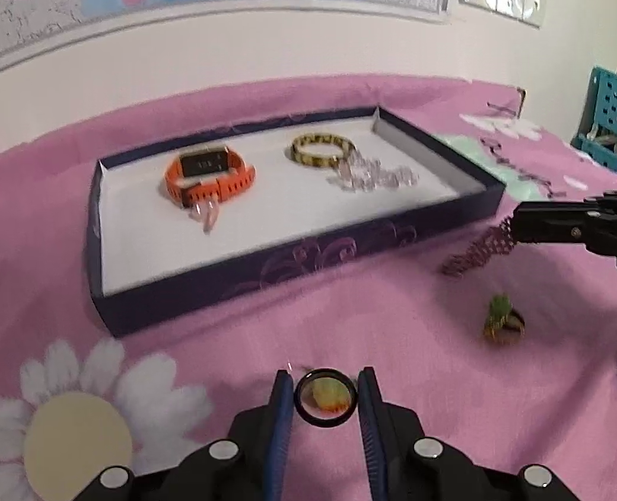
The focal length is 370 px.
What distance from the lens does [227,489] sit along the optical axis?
64 mm

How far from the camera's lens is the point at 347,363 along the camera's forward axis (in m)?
0.171

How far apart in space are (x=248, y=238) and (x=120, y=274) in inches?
3.49

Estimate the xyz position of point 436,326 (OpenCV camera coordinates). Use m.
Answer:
(0.070, 0.041, 0.189)

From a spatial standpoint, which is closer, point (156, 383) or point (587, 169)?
point (156, 383)

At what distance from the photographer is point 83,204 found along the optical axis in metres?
0.276

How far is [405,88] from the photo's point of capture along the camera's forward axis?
486 millimetres

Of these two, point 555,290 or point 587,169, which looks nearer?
point 555,290

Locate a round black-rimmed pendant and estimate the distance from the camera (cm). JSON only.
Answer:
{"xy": [325, 398], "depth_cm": 12.1}

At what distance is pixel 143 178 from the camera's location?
30.5cm

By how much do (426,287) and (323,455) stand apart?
12.0 centimetres

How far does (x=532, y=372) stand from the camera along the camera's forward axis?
16.4 cm

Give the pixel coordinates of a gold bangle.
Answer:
[323,149]

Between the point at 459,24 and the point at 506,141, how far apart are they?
231mm

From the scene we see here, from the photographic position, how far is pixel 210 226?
249 mm

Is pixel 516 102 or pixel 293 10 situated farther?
pixel 516 102

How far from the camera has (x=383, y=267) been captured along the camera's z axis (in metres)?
0.224

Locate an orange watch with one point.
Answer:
[207,175]

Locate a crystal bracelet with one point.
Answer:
(373, 178)

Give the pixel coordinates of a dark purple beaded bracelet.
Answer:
[477, 252]

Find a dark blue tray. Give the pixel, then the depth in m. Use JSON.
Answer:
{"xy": [296, 266], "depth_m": 0.206}

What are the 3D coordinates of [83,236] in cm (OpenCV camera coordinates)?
(-17.2, -1.5, 24.2)

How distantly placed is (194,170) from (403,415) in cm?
27.0
